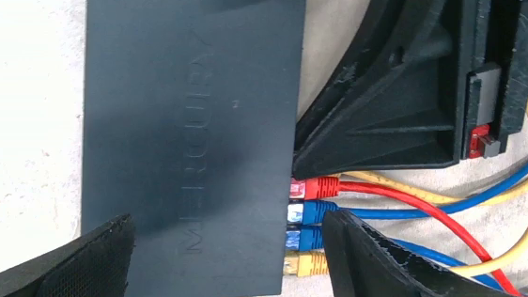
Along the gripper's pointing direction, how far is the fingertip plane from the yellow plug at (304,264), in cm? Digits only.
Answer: 2.1
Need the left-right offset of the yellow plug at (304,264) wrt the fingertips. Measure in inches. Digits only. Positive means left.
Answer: -1.3
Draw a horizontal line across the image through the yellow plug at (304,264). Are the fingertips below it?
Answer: no
